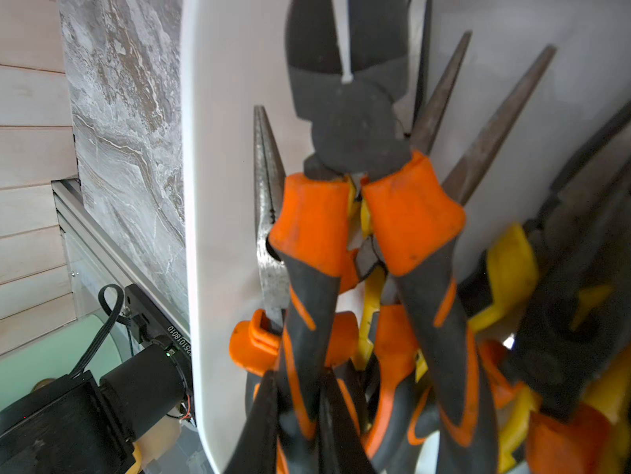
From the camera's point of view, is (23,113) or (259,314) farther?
(23,113)

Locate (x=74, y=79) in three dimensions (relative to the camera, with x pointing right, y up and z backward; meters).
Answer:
(-0.229, 0.139, -0.235)

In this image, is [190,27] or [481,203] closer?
[190,27]

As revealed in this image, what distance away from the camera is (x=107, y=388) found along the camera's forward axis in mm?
205

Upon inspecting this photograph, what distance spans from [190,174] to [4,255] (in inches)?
19.20

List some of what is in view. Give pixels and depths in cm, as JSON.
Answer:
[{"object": "box wall", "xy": [219, 204], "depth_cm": 9.1}]

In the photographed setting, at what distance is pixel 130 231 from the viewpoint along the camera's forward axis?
262 mm

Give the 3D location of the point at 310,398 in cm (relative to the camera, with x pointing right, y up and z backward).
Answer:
(-0.2, -4.4, -7.8)

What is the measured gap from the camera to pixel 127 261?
293 millimetres

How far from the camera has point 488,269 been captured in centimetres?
9.4

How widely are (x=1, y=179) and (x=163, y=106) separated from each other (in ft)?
1.024

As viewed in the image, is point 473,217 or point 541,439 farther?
point 473,217

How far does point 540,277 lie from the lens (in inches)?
3.19

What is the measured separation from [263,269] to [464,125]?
0.084 m

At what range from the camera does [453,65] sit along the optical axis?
0.283 ft

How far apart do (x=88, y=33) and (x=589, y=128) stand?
31.5 centimetres

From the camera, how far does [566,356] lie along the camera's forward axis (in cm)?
7.4

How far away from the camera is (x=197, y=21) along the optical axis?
0.203 feet
